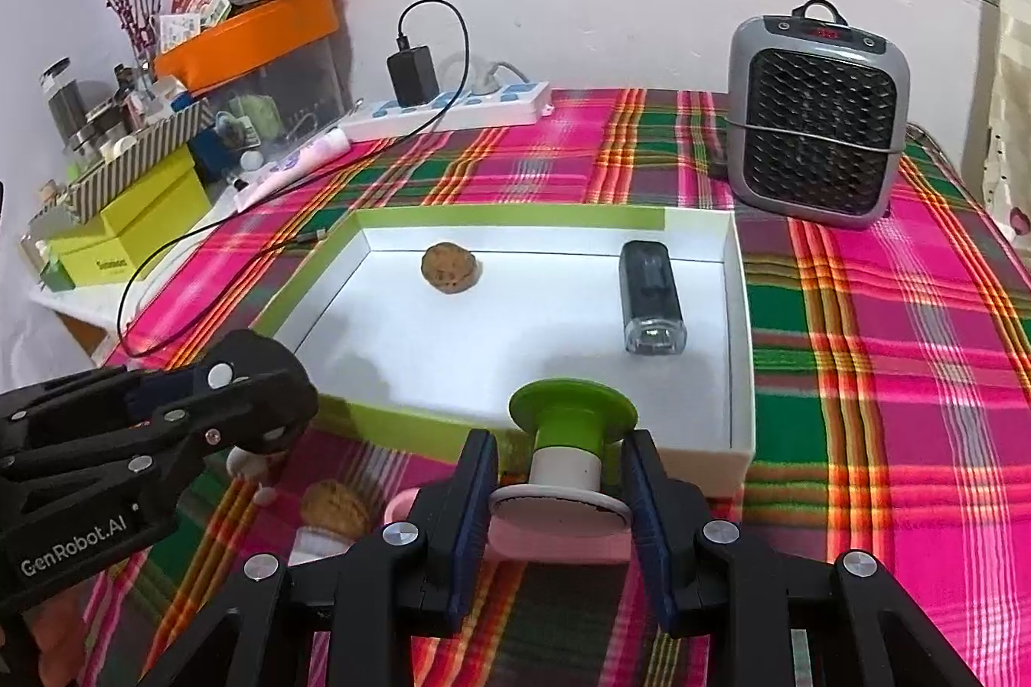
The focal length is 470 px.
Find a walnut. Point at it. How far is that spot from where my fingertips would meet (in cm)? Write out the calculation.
Where the fingertips would meet: pixel (558, 454), depth: about 12.9 cm
Walnut: pixel (448, 265), depth: about 25.1 cm
Ahead = object depth - fingertip depth = 25.1 - 12.9 = 12.2 cm
Right of the fingertips: about -5.9 cm
Down from the fingertips: about -6.9 cm
Straight-line distance = sqrt(ahead^2 + right^2 + down^2) = sqrt(12.2^2 + (-5.9)^2 + (-6.9)^2) = 15.2 cm
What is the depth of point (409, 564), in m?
0.073
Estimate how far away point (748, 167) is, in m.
0.269
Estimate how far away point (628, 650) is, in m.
0.129
